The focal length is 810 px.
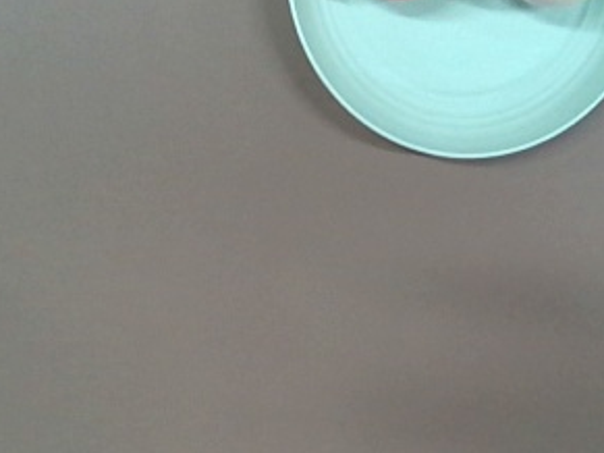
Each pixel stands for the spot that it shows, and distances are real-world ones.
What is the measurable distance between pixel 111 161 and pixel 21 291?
0.111 metres

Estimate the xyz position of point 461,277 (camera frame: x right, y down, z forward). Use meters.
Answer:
(0.110, 0.035, 0.548)

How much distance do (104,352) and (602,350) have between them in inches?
13.87

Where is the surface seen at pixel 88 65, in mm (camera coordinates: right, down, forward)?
(-133, -100, 523)

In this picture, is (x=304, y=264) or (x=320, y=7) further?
(x=304, y=264)

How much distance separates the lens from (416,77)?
0.515 meters

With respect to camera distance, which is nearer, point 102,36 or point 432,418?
point 102,36

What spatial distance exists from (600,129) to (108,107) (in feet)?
1.049

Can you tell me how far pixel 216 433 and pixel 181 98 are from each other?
23.5cm

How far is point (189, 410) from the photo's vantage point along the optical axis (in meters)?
0.572

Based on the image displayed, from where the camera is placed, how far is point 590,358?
1.832 feet

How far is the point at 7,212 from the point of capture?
54.4 cm

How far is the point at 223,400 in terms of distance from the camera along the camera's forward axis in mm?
570

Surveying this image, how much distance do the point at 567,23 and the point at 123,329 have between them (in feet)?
1.166

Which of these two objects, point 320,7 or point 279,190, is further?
point 279,190

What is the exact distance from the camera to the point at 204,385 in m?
0.567

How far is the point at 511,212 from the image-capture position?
1.763 ft

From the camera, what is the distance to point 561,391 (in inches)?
22.22

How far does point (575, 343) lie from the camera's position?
0.556m

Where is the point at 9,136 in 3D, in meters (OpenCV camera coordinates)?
(-0.186, -0.057, 0.533)

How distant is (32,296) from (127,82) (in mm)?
159
